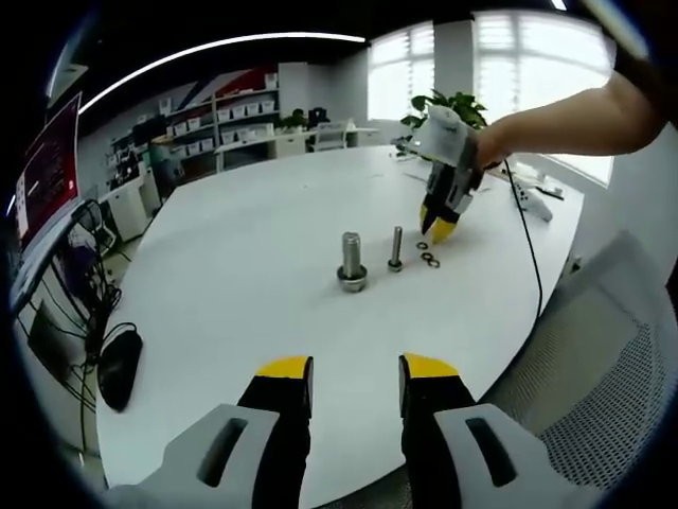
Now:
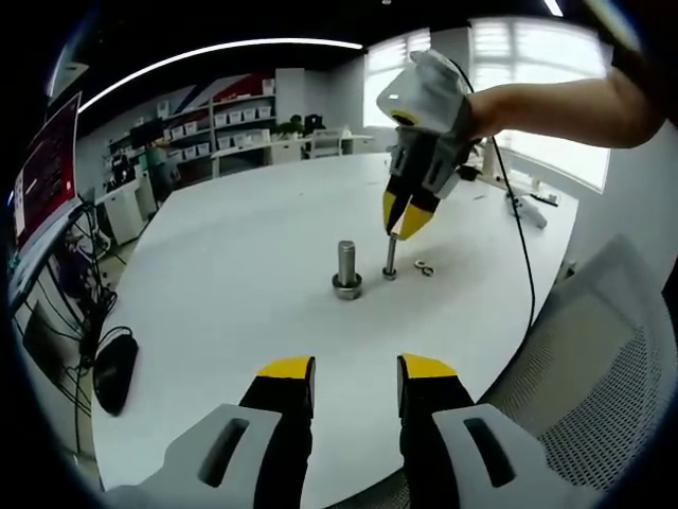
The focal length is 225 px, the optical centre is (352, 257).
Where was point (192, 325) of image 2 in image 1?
[195, 319]
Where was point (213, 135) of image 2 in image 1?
[216, 130]
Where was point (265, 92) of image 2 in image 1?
[268, 87]
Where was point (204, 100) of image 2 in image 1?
[207, 96]
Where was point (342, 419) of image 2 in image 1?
[345, 415]
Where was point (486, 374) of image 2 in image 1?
[490, 371]
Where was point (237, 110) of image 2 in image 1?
[241, 105]
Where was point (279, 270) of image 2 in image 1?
[282, 264]
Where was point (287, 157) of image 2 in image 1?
[291, 150]
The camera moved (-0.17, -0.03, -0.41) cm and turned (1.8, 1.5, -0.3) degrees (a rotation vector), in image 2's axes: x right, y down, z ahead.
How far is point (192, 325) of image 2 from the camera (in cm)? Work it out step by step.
Match in image 1: (195, 319)
Lens distortion: too large to triangulate
Depth by eye ≈ 21.6 cm
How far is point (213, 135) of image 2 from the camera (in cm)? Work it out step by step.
Match in image 1: (216, 130)
Lens distortion: too large to triangulate
Depth by eye ≈ 374.9 cm
